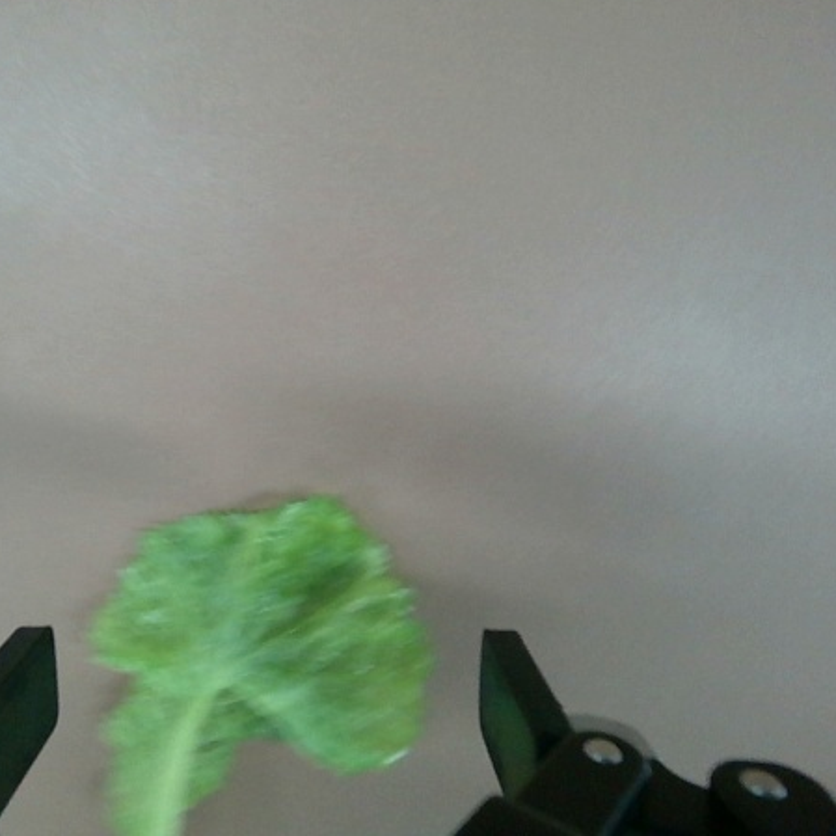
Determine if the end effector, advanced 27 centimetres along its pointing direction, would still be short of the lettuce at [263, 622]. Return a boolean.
false
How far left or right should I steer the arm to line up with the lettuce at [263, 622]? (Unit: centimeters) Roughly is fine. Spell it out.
left: one centimetre
